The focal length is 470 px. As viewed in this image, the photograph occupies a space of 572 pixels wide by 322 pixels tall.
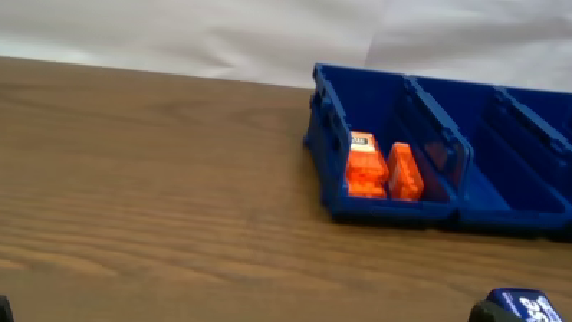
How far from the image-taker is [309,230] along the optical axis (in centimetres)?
39.5

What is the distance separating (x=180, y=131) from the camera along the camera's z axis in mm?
491

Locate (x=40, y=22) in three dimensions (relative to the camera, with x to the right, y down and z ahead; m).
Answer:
(-0.315, -0.178, 0.562)

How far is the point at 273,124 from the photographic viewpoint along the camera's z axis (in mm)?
547

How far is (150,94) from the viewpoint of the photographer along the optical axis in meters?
0.553

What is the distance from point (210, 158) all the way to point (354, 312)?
20.7 centimetres

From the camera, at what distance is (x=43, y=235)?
0.328m

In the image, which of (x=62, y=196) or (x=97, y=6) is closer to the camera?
(x=62, y=196)

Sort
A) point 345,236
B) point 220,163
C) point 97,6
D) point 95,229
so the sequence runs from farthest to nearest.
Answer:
point 97,6
point 220,163
point 345,236
point 95,229

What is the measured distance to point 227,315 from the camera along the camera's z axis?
11.92 inches

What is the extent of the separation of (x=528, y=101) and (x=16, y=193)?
51.7cm

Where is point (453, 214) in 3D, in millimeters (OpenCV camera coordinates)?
(138, 45, 408)

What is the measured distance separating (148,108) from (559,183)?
410 millimetres

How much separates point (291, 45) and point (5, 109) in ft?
1.163

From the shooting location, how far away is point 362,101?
50.6 cm

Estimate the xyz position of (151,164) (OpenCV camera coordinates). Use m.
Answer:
(-0.128, 0.003, 0.431)

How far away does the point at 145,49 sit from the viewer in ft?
1.962

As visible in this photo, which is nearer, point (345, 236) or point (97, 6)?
point (345, 236)

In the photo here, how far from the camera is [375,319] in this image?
0.327 m

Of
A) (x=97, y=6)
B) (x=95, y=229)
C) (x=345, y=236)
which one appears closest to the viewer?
(x=95, y=229)

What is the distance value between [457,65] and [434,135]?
261 mm

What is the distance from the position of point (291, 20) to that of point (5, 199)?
400 millimetres

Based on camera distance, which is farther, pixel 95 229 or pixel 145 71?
pixel 145 71
